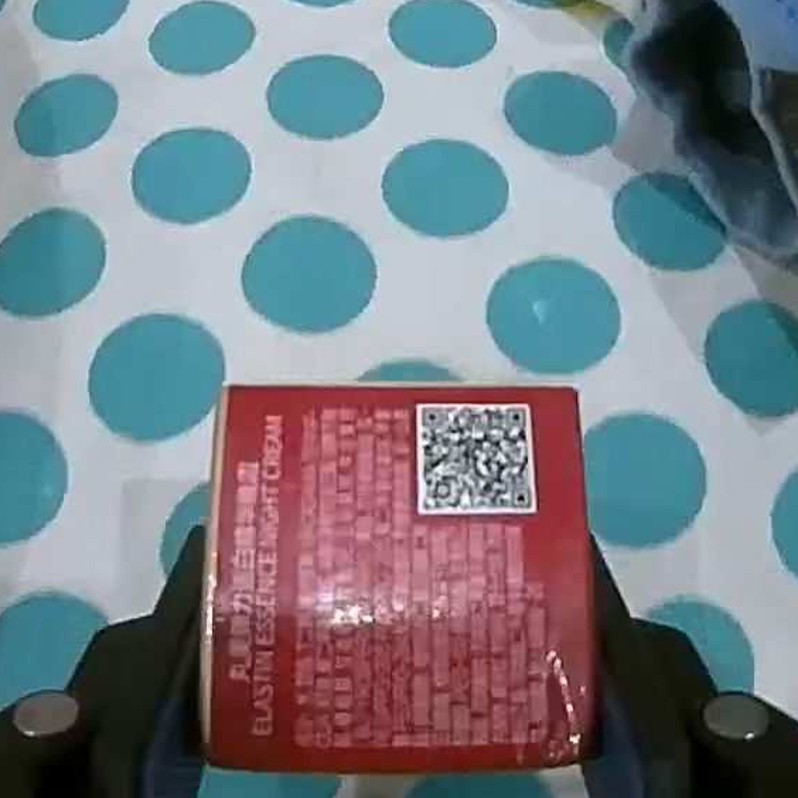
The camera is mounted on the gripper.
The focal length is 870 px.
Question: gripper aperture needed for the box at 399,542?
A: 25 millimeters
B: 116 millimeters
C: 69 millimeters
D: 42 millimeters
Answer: D

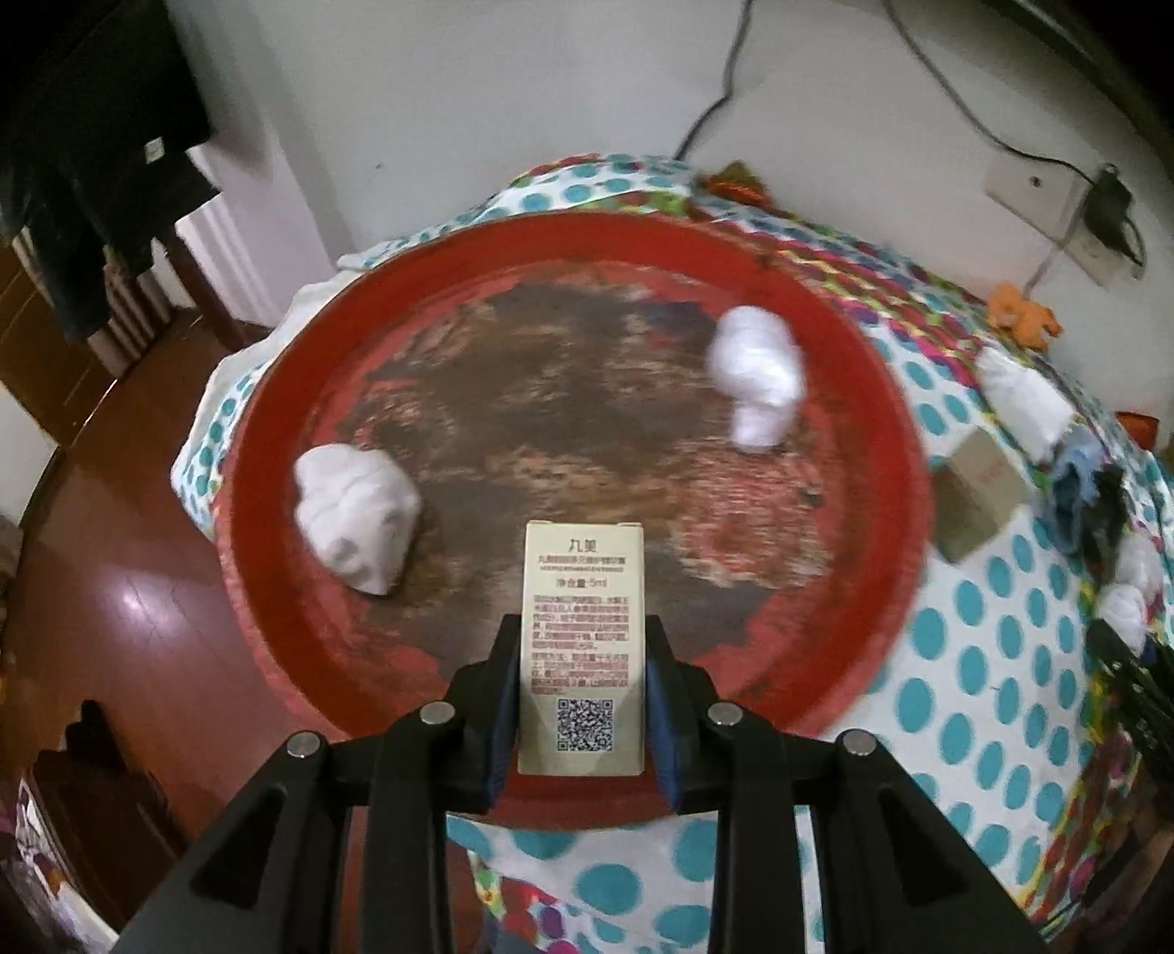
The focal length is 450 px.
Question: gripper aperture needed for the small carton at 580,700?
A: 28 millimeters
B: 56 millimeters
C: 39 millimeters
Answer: A

